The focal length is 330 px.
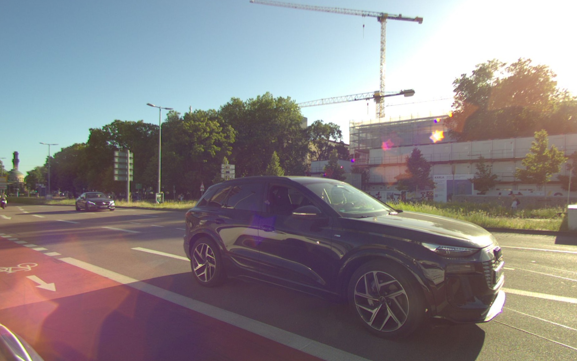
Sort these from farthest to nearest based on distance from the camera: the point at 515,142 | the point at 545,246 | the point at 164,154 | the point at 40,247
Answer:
1. the point at 164,154
2. the point at 515,142
3. the point at 40,247
4. the point at 545,246

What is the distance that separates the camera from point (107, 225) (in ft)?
49.4

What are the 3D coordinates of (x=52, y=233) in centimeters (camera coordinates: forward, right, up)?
(1245, -881, -190)

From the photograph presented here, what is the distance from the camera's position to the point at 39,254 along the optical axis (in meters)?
8.05

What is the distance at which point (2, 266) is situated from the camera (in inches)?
266

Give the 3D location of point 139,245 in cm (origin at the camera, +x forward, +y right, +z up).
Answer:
(930, -415, -176)

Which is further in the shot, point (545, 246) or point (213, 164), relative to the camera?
point (213, 164)

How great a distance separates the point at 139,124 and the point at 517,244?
79.2m

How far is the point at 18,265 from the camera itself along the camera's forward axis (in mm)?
6893

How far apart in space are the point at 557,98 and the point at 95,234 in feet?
188

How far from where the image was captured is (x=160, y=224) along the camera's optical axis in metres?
15.1

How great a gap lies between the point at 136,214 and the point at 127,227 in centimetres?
869

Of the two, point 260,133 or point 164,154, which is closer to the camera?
point 164,154

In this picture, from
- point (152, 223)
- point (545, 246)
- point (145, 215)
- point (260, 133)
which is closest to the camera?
point (545, 246)

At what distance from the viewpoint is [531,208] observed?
80.6 ft

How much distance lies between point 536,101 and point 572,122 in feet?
35.5

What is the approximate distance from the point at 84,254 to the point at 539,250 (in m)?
10.5

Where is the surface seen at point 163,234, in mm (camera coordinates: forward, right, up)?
(11509, -4322, -1815)

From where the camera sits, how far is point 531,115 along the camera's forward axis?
48.1 metres

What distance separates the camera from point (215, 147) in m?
69.1

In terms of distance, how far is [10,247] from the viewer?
9.16m

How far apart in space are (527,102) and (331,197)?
192 feet

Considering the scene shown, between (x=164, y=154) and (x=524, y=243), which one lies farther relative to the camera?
(x=164, y=154)
